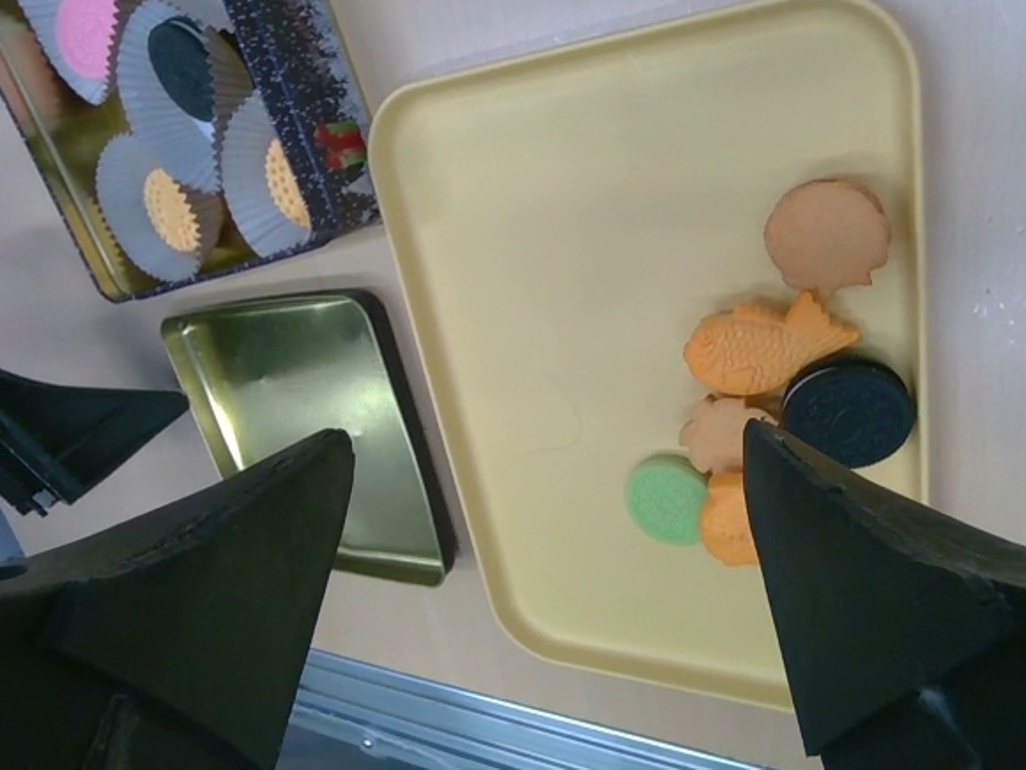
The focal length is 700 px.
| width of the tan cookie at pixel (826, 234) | 4.0 centimetres |
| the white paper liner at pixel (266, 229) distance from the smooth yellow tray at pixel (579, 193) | 16.2 centimetres |
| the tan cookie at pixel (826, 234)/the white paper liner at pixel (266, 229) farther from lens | the white paper liner |
